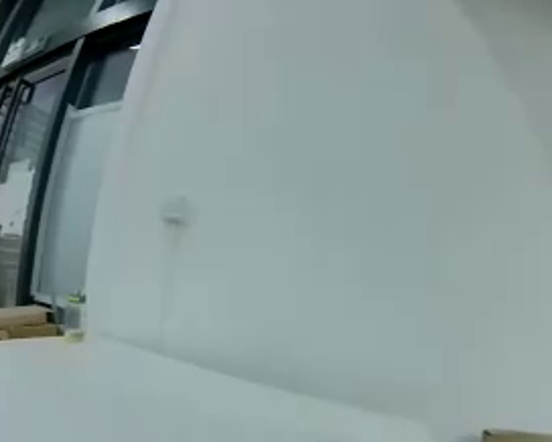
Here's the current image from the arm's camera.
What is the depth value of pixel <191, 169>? Maybe 112.1 cm.
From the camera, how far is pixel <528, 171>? Its depth is about 81.1 cm.
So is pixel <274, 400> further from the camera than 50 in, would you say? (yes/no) No
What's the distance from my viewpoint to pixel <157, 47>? Approximately 134.4 cm.
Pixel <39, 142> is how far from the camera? 201.8 cm from the camera.
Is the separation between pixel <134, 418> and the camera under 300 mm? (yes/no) No
